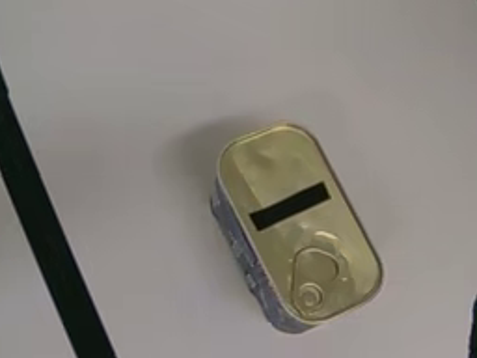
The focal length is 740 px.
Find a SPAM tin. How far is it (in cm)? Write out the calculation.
Location: (299, 220)
Opposite edges: (246, 135), (336, 315)
Apparent size = √((336 - 246)² + (315 - 135)²) = 201 px
Physical size ≈ 10.0 cm
Depth = focal length × physical size / apparent size = 740 × 10.0 / 201 = 36.8 cm
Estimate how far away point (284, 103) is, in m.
0.43
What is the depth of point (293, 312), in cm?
35.0
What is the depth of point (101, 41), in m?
0.41
